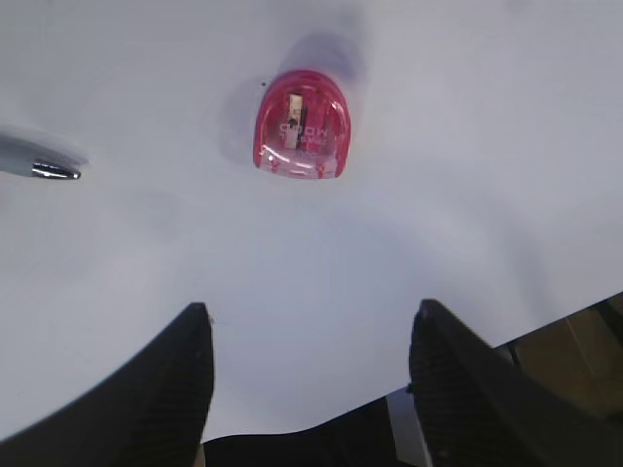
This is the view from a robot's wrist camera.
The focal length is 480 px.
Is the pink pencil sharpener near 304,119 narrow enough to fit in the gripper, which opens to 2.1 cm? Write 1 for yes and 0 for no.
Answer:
0
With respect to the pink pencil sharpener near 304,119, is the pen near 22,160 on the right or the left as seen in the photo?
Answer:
left
